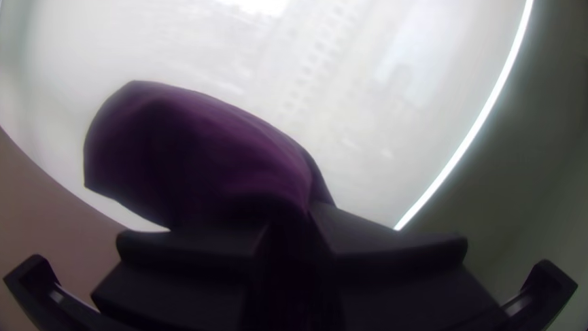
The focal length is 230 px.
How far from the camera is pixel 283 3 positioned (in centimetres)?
34.8

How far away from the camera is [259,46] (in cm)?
38.8

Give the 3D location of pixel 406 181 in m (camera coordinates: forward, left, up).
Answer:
(0.606, -0.318, -0.052)

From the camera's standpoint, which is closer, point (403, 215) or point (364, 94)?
point (364, 94)

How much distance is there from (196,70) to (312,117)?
254mm

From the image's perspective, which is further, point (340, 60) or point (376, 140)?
point (376, 140)

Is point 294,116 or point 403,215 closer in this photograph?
point 294,116

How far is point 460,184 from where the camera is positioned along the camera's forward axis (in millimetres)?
530

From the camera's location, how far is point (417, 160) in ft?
1.870

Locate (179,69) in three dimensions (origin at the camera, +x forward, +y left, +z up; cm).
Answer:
(38.6, 22.4, 18.1)

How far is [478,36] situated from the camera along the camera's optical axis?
1.308 ft

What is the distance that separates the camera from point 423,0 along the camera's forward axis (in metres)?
0.360

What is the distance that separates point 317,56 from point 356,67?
0.085m

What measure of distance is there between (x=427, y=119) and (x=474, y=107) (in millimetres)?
186

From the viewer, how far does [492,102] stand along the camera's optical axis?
1.586 ft

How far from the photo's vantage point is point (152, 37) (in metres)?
0.338

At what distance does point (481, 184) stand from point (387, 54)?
1.384 feet

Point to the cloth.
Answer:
[198, 155]
